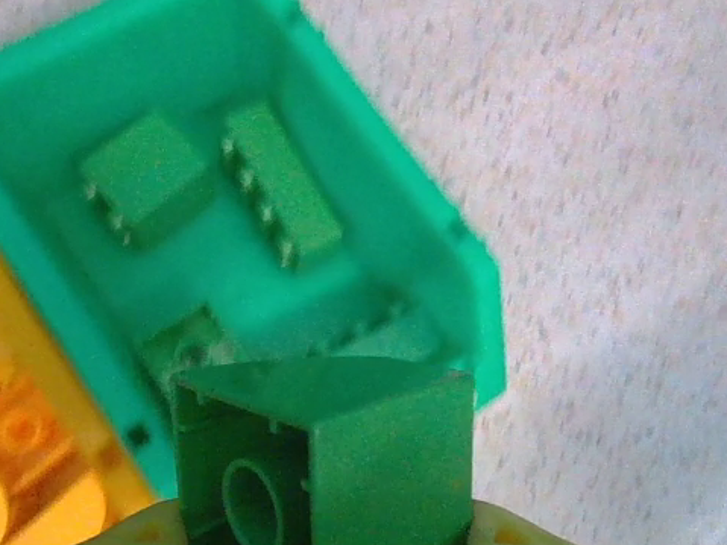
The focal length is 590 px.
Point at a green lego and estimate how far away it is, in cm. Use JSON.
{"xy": [324, 468], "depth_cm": 6.8}
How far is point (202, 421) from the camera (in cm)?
8.4
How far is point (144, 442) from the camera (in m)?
0.160
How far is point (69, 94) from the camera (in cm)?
19.7
